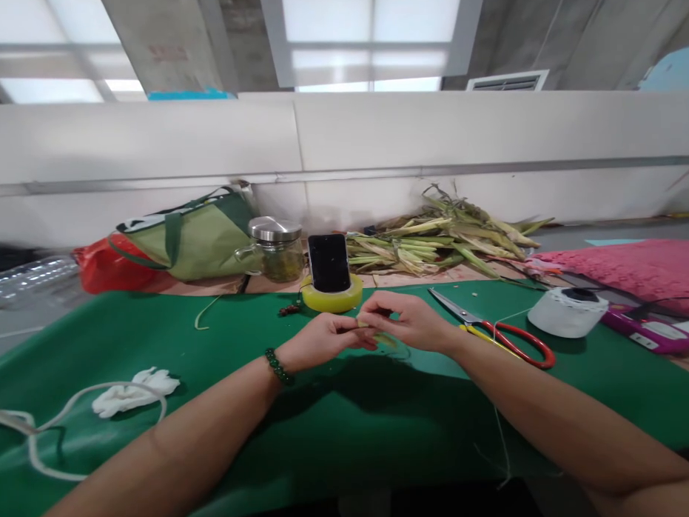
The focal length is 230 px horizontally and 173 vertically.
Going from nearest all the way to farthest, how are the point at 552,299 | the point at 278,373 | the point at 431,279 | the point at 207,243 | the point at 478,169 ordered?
the point at 278,373 → the point at 552,299 → the point at 207,243 → the point at 431,279 → the point at 478,169

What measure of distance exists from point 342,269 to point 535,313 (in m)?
0.343

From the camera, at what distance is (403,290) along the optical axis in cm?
49.9

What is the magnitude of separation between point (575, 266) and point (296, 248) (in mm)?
653

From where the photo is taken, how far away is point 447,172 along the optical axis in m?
0.687

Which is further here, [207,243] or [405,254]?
[405,254]

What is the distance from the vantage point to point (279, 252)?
496 millimetres

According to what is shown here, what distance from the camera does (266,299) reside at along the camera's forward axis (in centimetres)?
47.6

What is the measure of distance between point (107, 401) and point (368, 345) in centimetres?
32.6

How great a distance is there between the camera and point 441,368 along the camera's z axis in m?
0.325

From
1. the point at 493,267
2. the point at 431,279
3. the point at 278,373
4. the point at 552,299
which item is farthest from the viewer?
the point at 493,267

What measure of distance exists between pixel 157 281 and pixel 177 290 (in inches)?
3.32

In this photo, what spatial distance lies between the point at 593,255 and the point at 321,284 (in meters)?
0.639

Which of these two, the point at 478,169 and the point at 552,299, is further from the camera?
the point at 478,169

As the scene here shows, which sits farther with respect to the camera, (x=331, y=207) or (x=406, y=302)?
(x=331, y=207)

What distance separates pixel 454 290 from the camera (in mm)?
500

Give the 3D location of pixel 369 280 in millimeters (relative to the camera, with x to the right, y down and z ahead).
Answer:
(57, 69, 538)

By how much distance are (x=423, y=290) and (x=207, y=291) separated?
48.9 cm

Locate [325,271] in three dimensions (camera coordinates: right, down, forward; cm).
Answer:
(-3.7, 3.5, 44.9)

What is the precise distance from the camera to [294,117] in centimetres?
55.7

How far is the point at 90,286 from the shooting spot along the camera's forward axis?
1.548ft

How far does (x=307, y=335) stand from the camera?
0.259 metres

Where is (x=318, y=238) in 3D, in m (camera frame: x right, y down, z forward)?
(-0.052, -0.050, 0.445)
